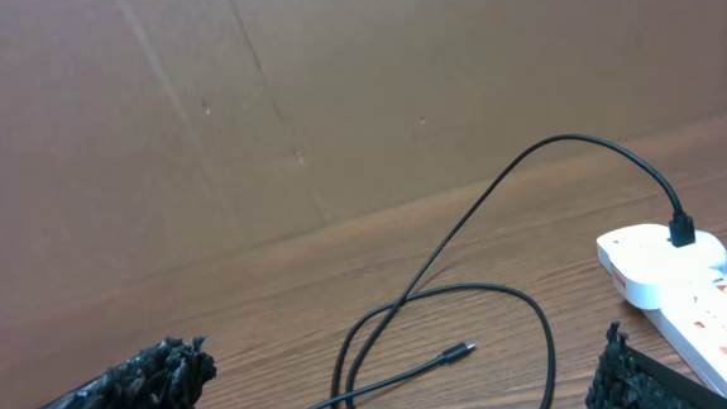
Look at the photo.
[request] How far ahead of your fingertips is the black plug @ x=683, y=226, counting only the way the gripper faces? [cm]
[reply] 17.6 centimetres
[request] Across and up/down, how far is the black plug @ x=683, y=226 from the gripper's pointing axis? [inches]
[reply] right by 7.5 inches, down by 2.1 inches
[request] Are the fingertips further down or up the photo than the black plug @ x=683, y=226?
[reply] down
